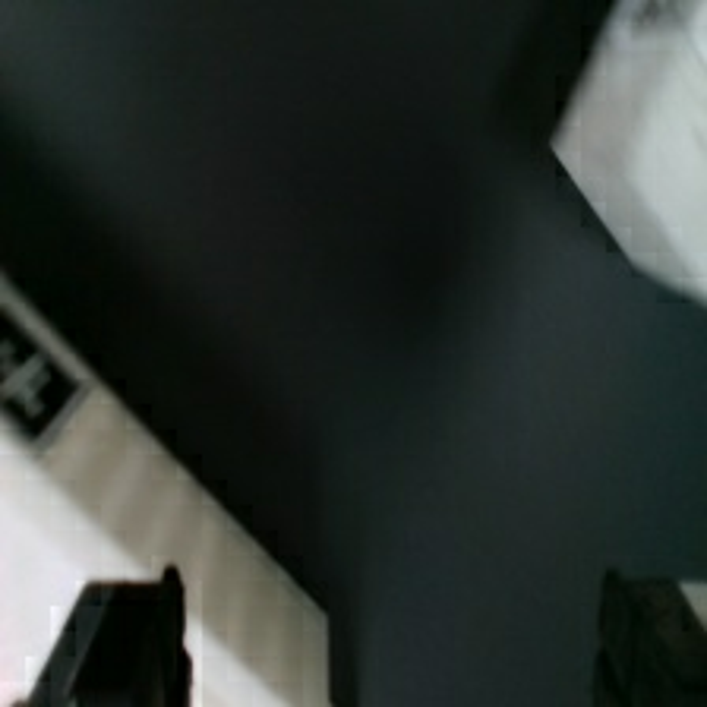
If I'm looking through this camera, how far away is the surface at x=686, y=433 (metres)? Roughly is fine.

About 0.14 m.

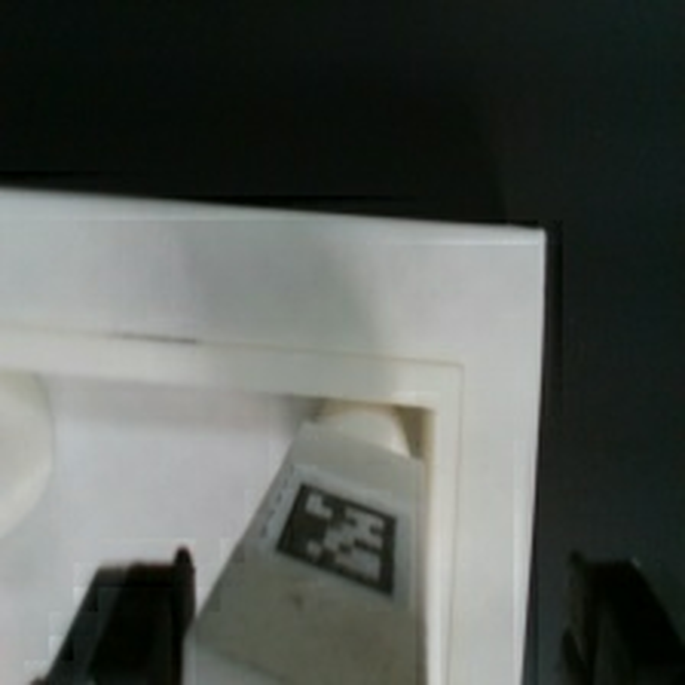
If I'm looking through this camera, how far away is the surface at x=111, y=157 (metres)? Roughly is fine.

About 0.15 m.

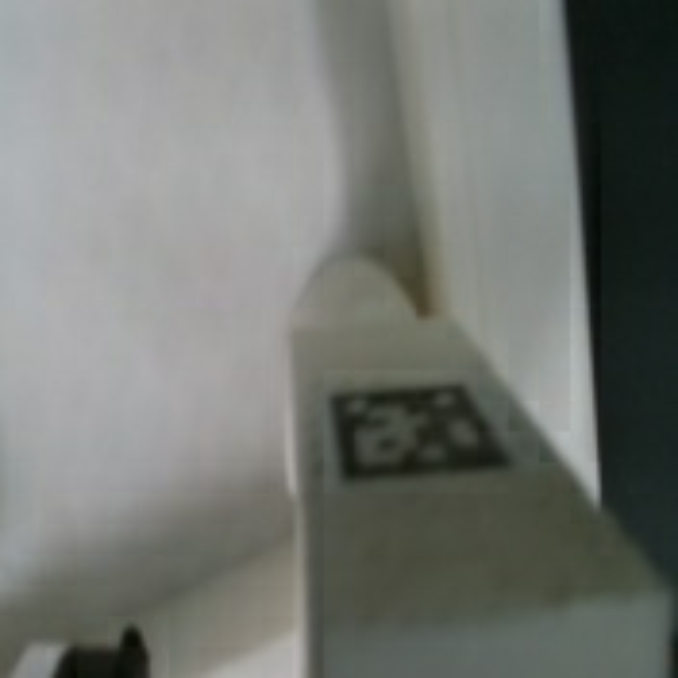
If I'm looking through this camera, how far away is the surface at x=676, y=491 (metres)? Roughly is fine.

About 0.16 m.

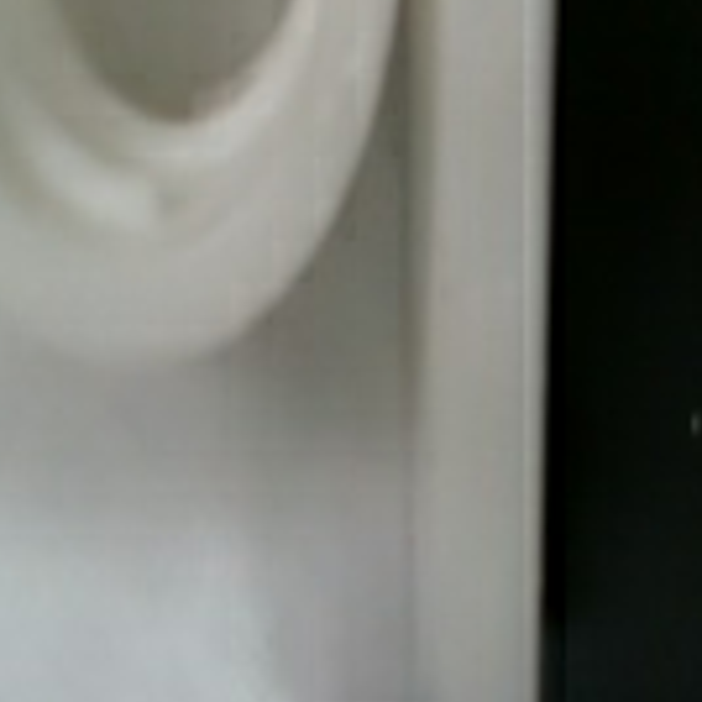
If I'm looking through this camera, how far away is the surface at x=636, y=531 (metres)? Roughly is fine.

About 0.10 m.

